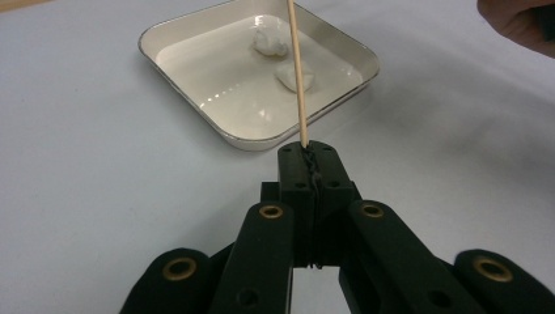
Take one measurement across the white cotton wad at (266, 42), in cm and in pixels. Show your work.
Physical size ≈ 2.5 cm
Edges: (254, 42), (282, 42)
Size in pixels = 282 − 254 = 28 px
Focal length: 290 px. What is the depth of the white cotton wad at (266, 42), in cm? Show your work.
Distance = focal length × physical size / size in pixels = 290 × 2.5 / 28 = 25.9 cm
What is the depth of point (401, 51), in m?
0.271
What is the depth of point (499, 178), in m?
0.193
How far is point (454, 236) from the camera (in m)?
0.166
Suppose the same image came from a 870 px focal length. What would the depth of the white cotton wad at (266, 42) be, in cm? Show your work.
Distance = focal length × physical size / size in pixels = 870 × 2.5 / 28 = 77.7 cm
